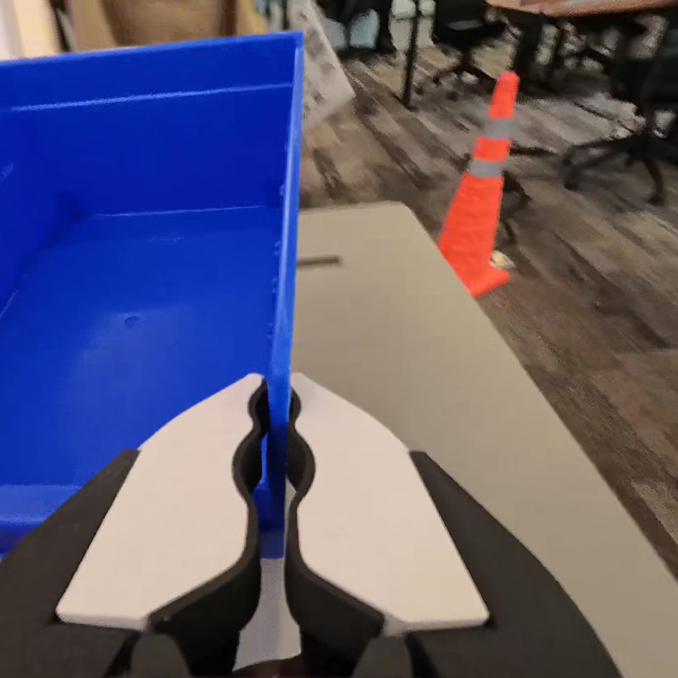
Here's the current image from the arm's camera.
[INFO] camera range to pixel (562, 213): 2.529 m
[INFO] lens-to-pixel (504, 287) distance: 1.973 m
[INFO] pixel (78, 561) depth from viewpoint: 0.060 m
[INFO] farther from lens, pixel (291, 67) or pixel (125, 586): pixel (291, 67)
[INFO] pixel (504, 287) distance from pixel (291, 67): 1.805 m
[INFO] pixel (534, 331) camera depth: 1.736 m
[INFO] pixel (55, 464) distance from lens: 0.188 m
